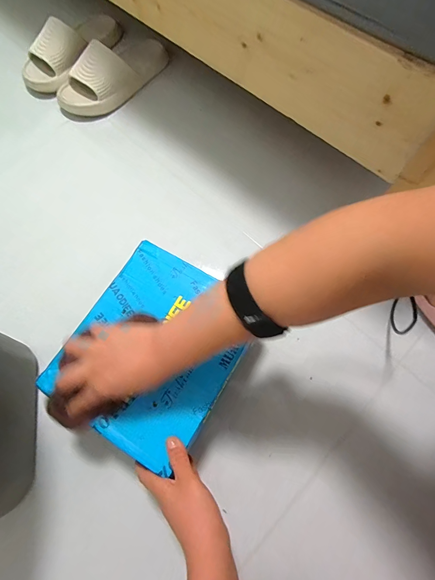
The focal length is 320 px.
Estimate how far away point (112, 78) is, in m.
0.637
